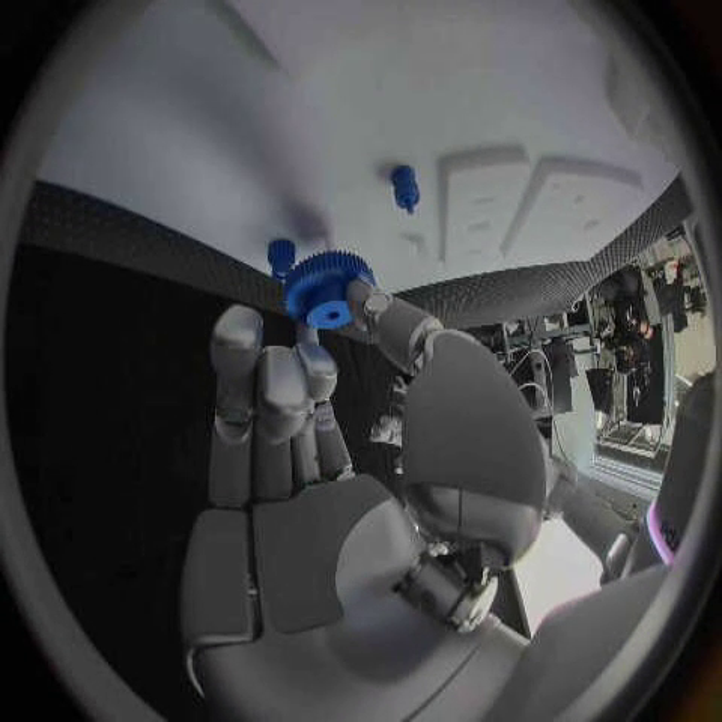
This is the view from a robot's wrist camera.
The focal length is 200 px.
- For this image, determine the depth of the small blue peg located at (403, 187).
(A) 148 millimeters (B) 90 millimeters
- B
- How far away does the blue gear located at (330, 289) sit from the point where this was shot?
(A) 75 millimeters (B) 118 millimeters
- B
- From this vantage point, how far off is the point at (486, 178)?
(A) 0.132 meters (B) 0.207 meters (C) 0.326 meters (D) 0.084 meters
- D
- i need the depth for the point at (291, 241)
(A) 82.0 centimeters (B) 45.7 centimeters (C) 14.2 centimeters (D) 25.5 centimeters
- C
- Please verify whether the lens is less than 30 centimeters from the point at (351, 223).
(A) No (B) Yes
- B
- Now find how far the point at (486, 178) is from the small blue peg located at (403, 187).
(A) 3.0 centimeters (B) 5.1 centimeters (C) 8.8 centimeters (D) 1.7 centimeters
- B
